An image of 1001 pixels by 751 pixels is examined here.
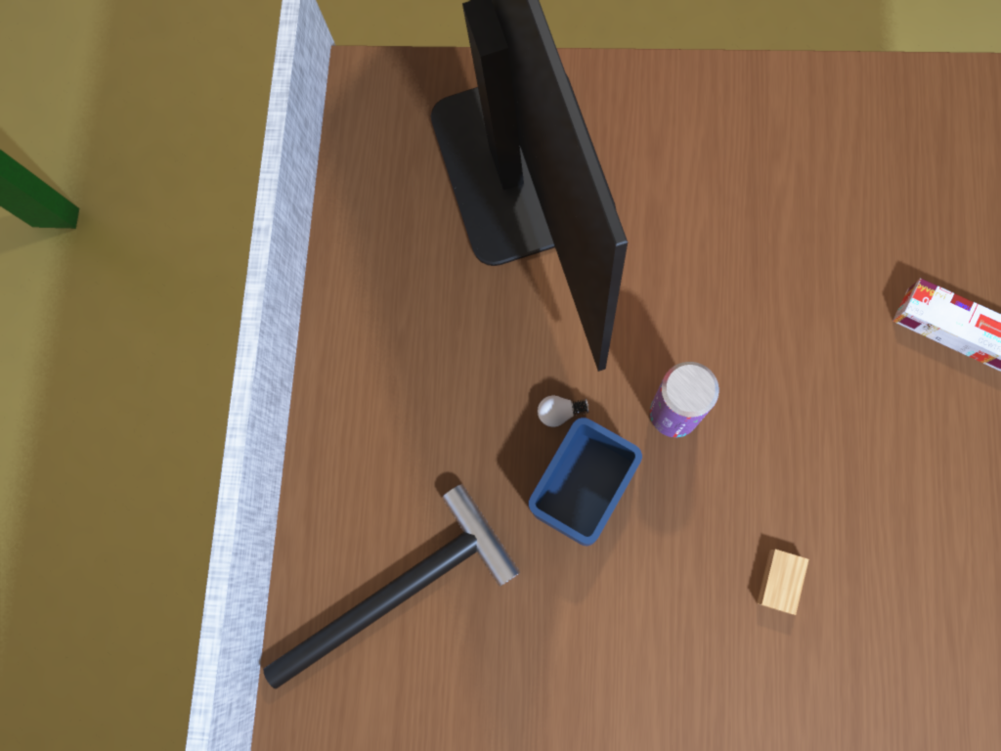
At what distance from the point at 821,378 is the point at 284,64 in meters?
0.669

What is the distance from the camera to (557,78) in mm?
573

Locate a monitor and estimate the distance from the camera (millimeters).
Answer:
(551, 154), 706 millimeters

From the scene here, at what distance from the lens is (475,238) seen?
3.309 ft

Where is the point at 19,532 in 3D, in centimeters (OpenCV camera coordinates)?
(-103.6, 33.8, 190.8)

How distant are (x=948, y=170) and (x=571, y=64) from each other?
44.6 cm

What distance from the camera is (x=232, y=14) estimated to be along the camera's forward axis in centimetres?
215.1

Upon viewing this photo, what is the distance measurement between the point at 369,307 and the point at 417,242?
94mm

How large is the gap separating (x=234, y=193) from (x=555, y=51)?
5.314ft

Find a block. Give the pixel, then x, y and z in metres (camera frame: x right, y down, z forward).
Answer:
(782, 581), at (0.282, 0.206, 0.887)

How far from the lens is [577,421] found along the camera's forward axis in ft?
2.925

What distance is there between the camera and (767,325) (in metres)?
0.971

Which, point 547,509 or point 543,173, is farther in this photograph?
point 547,509

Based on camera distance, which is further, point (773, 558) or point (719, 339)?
point (719, 339)

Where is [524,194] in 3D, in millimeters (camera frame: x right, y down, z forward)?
(27, -208, 1016)

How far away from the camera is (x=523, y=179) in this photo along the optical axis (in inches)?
39.65

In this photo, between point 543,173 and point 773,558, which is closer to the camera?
point 543,173

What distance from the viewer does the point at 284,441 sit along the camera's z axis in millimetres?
980

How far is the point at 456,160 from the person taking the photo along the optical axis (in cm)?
103.1
